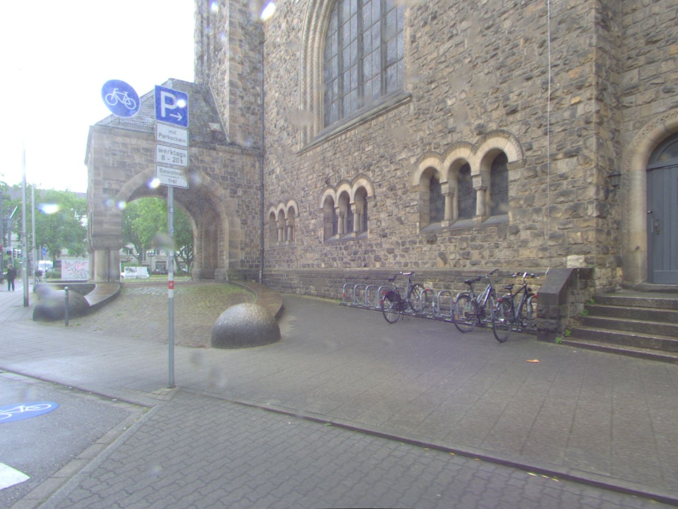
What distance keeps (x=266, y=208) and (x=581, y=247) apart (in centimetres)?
1568

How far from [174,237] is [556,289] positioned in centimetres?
6674

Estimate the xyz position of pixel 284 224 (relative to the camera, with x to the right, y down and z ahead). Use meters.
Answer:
(-2.53, -1.33, 19.62)

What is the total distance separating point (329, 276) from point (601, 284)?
940cm

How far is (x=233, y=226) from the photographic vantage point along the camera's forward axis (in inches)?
797

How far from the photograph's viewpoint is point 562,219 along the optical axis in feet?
25.8

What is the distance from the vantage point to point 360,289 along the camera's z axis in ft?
44.3

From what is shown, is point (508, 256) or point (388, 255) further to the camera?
point (388, 255)

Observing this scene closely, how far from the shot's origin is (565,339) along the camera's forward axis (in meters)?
6.62

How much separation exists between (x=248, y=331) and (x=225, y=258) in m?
13.8

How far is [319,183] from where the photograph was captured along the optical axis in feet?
53.1

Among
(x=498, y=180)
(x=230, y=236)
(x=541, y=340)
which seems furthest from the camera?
(x=230, y=236)

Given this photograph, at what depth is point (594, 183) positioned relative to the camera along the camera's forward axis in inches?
290

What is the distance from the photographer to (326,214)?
52.2ft

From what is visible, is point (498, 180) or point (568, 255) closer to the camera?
point (568, 255)

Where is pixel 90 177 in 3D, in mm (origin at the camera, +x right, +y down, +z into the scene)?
(-12307, -3661, 21475)

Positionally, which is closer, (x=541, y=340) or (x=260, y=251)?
(x=541, y=340)

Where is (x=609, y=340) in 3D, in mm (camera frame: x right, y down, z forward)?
(4195, 1281, 6204)

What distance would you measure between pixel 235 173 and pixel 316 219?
6.22 metres

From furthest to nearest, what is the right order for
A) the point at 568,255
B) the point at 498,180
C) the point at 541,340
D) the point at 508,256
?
the point at 498,180 > the point at 508,256 > the point at 568,255 > the point at 541,340

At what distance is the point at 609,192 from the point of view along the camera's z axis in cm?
750

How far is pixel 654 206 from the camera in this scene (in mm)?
7657

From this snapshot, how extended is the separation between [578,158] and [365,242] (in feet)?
23.0
